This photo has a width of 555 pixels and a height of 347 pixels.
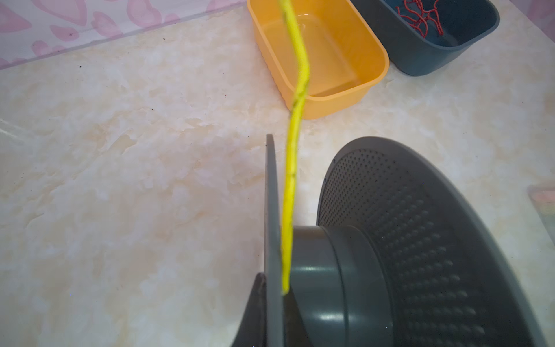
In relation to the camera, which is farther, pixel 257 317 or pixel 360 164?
pixel 360 164

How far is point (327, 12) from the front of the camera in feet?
1.208

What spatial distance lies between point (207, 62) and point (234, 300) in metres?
0.369

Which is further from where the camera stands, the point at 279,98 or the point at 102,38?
the point at 102,38

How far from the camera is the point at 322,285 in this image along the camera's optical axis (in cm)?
9.8

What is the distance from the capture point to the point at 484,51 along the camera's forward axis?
382 mm

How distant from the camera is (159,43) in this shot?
1.231 feet

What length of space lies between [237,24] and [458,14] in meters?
0.418

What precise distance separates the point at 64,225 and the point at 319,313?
0.355 meters

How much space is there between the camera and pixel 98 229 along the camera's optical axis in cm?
26.8

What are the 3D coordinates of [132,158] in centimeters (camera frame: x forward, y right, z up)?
(30.2, -21.4, 2.2)

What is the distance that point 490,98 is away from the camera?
0.347m

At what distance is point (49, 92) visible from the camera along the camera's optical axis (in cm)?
33.8

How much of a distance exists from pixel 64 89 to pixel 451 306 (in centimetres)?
53.3

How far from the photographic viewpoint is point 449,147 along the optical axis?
0.316m

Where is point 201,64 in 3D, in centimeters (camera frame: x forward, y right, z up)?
(36.0, -12.8, 18.8)

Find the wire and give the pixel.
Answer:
(291, 180)

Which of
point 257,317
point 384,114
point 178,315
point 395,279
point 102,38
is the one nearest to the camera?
point 257,317
